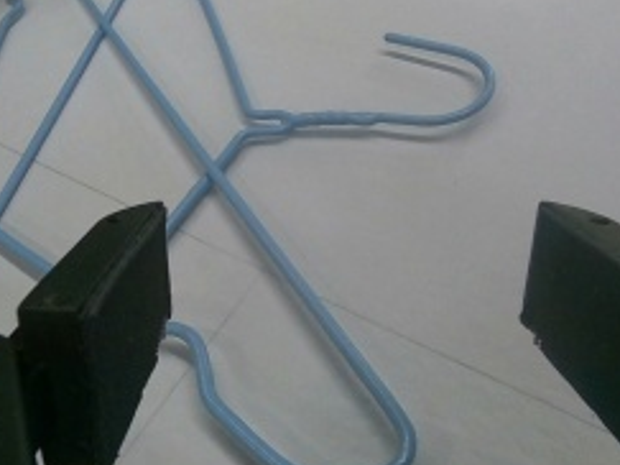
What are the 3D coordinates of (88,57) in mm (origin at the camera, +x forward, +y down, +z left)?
(280, -90, 114)

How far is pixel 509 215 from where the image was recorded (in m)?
0.19

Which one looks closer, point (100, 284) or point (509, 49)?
point (100, 284)

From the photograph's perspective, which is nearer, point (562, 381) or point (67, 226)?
point (562, 381)

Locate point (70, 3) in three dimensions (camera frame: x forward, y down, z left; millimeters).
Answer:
(322, -137, 143)

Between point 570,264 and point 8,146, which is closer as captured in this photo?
point 570,264

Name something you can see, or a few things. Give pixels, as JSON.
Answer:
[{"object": "hanger hook", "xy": [437, 118]}]

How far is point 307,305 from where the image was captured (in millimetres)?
177

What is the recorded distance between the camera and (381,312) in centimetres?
17.2

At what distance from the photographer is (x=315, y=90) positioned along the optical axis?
0.24 metres

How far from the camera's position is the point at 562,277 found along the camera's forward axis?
0.09 meters

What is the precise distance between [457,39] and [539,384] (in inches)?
6.34

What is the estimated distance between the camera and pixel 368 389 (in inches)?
6.22

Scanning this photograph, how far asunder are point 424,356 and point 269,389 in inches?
1.81

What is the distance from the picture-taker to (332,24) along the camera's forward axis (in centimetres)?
27.0

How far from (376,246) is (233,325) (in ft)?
0.18

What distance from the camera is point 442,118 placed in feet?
0.71

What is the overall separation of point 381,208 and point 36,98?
0.18 meters
